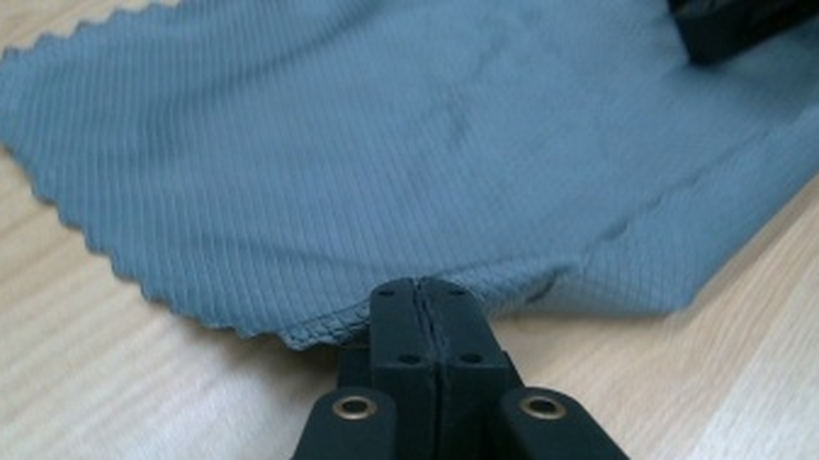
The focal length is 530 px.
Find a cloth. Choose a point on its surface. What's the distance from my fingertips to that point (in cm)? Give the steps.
Where the fingertips would meet: at (409, 327), depth ≈ 11.4 cm
Cloth: at (397, 135), depth ≈ 17.1 cm
Forward = object depth - fingertip depth = 17.1 - 11.4 = 5.7 cm
Right of the fingertips ≈ 0.1 cm
Down from the fingertips ≈ -5.9 cm
Straight-line distance = √(forward² + right² + down²) = √(5.7² + 0.1² + (-5.9)²) = 8.2 cm
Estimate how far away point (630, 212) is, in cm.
15.1
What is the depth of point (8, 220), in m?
0.16
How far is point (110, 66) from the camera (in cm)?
19.1
